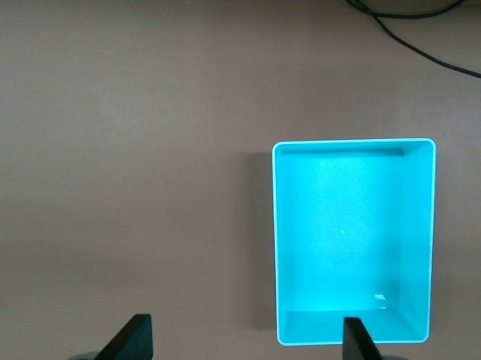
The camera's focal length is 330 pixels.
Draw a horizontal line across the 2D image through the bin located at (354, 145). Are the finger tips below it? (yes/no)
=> Yes
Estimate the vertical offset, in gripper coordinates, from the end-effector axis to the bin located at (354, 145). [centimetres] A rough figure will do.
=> up 11
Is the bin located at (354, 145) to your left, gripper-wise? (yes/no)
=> No
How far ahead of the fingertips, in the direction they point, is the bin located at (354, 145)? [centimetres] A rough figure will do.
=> 35
